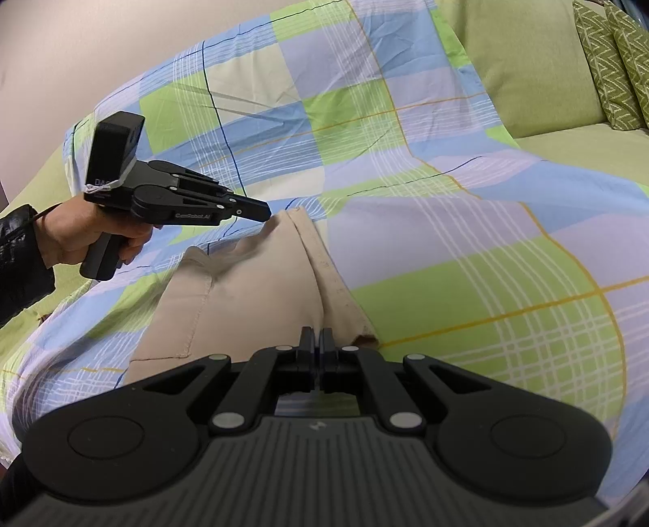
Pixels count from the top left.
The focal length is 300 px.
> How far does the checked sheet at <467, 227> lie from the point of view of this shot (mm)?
195
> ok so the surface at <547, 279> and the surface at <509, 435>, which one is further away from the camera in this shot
surface at <547, 279>
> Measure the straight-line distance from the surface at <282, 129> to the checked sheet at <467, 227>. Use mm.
452
